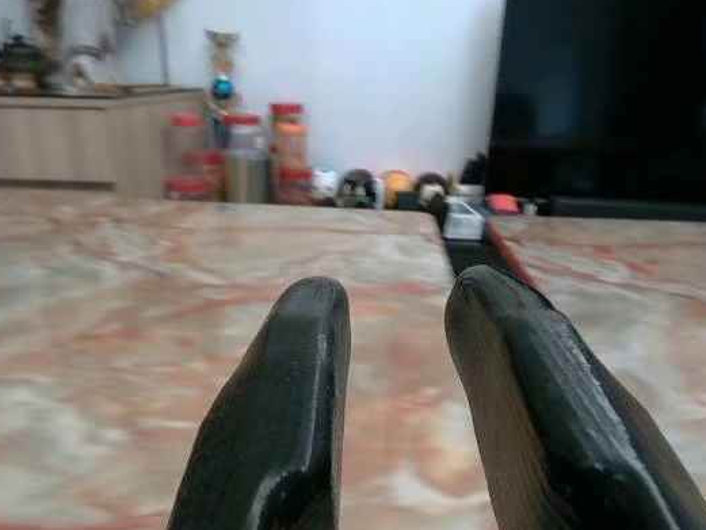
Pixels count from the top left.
[request] Depth to the point at (x=58, y=431), please. Use cm. Tell me briefly.
[reply] The camera is 37.0 centimetres from the point at (x=58, y=431).
[request] how far away is the point at (x=338, y=216) from the camera in this shot
Use cm. Tell me briefly.
[reply] The point at (x=338, y=216) sits about 93.9 centimetres away.
[request] Is the camera closer to the point at (x=697, y=457) than to the point at (x=191, y=332)? Yes or no?
[reply] Yes.
